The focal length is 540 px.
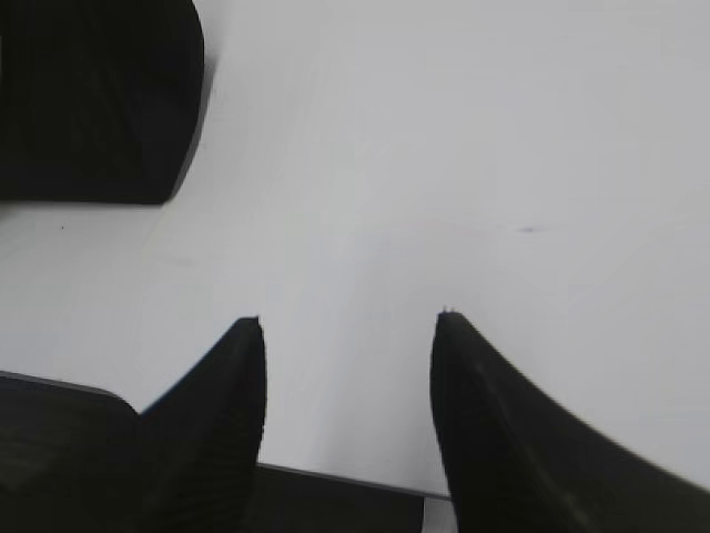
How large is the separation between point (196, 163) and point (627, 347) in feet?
1.048

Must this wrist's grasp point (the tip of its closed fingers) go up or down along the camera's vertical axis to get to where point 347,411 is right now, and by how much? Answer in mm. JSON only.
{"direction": "down", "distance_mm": 72}

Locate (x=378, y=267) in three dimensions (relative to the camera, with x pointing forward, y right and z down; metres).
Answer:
(0.366, 0.014, 0.014)

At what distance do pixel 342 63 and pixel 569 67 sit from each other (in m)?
0.189

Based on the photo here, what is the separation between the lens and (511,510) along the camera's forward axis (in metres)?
0.073

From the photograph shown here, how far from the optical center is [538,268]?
14.48 inches

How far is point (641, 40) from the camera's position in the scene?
47.0cm

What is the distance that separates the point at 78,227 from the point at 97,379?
0.111 meters

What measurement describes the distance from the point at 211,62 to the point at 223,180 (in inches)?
4.67

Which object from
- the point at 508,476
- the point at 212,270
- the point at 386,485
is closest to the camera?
the point at 508,476

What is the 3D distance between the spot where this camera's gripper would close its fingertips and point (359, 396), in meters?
0.215

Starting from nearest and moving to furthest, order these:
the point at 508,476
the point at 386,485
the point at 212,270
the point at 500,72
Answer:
the point at 508,476 < the point at 386,485 < the point at 212,270 < the point at 500,72

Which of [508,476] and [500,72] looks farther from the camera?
[500,72]

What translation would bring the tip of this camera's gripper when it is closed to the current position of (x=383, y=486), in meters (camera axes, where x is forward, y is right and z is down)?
(0.183, 0.016, 0.108)

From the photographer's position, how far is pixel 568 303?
0.356 meters

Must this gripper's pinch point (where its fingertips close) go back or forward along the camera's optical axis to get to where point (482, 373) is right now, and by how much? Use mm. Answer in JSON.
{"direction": "back", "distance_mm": 29}

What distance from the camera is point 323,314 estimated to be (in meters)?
0.350

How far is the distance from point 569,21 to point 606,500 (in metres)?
0.503

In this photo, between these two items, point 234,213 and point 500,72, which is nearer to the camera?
point 234,213

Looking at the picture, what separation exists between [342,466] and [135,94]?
0.256 m

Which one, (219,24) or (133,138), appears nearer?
(133,138)

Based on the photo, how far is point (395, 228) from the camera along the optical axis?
381mm

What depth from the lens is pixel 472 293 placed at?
35.8 cm

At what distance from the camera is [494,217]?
0.386 m

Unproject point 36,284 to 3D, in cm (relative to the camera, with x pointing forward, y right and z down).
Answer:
(35.6, -20.9, 2.5)

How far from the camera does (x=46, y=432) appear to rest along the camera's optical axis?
0.315m

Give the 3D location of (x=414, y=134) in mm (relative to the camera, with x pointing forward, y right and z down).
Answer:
(420, 44, -86)
